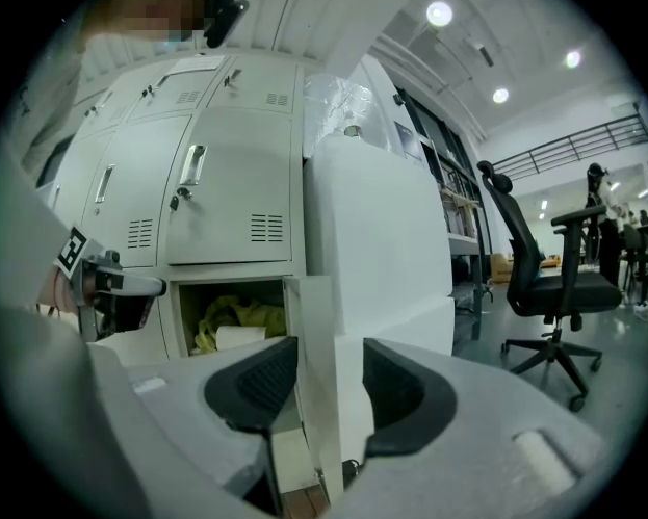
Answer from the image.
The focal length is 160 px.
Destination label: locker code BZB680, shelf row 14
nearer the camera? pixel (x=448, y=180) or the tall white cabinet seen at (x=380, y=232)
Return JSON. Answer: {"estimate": "tall white cabinet seen at (x=380, y=232)"}
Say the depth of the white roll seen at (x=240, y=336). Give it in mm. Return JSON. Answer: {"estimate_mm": 350}
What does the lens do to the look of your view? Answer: Fisheye distortion with dark corners.
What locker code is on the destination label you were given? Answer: BZB680
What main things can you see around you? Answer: Grey lockers, an office chair, shelves, a railing, ceiling lights and gripper jaws.
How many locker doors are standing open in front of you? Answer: One locker door is open.
